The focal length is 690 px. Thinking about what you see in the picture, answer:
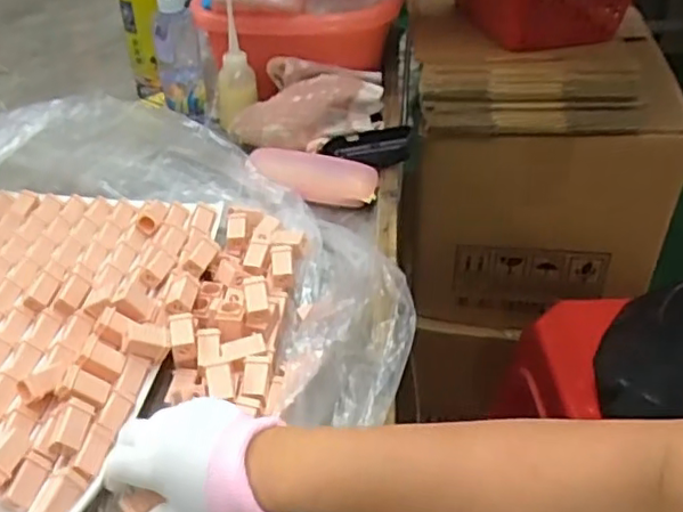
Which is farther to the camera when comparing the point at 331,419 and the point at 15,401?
the point at 331,419

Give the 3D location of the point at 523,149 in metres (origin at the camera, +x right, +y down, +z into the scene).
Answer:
(0.219, -0.129, 0.880)

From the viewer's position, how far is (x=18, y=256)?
2.131 feet

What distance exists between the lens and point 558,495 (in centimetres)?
37.5

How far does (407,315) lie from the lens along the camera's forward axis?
55.9cm

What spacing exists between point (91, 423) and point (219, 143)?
36.0 cm

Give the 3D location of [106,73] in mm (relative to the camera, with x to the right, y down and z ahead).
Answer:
(-396, -308, 1138)

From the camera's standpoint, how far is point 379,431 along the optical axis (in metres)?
0.416

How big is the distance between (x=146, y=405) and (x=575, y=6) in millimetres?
707

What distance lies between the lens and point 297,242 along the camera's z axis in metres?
0.686

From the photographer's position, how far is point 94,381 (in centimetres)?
50.2

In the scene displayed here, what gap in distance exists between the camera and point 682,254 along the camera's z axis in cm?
188.5

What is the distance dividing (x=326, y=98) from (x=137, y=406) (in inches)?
17.50

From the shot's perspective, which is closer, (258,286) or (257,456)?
(257,456)

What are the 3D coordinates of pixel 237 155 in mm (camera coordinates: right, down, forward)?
(-113, -108, 743)

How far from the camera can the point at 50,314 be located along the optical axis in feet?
1.869

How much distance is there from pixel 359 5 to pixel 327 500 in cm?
65.5

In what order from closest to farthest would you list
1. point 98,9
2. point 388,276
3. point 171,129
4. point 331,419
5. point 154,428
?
1. point 154,428
2. point 331,419
3. point 388,276
4. point 171,129
5. point 98,9

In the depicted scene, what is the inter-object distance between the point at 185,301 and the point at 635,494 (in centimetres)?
36.9

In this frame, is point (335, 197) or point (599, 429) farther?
point (335, 197)

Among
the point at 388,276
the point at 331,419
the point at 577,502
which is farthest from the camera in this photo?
the point at 388,276

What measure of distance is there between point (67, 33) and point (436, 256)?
787 millimetres

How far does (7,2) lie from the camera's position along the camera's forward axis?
1.406 metres
